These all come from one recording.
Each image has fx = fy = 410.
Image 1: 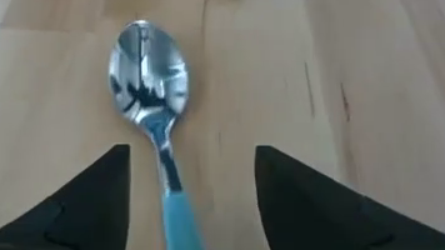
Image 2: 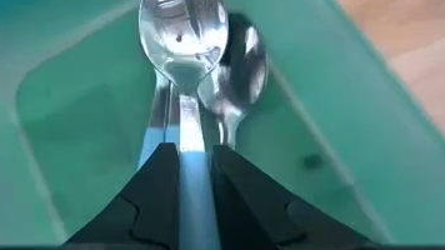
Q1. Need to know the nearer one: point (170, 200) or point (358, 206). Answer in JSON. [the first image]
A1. {"result": "point (358, 206)"}

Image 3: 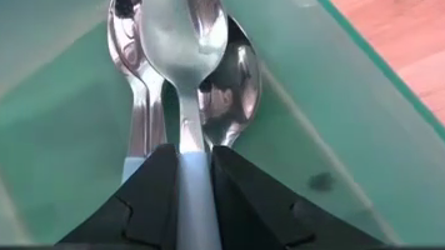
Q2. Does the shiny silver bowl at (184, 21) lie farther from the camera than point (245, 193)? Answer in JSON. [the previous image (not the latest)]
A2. {"result": true}

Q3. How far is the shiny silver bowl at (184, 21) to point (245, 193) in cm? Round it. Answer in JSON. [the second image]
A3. {"result_cm": 6}

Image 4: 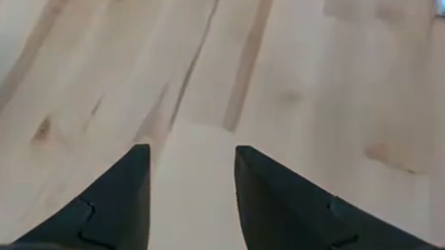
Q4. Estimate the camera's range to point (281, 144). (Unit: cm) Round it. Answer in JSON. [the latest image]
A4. {"result_cm": 29}

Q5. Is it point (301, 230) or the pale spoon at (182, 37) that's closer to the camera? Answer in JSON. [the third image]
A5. {"result": "point (301, 230)"}

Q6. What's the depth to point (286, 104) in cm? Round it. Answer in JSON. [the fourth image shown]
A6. {"result_cm": 31}

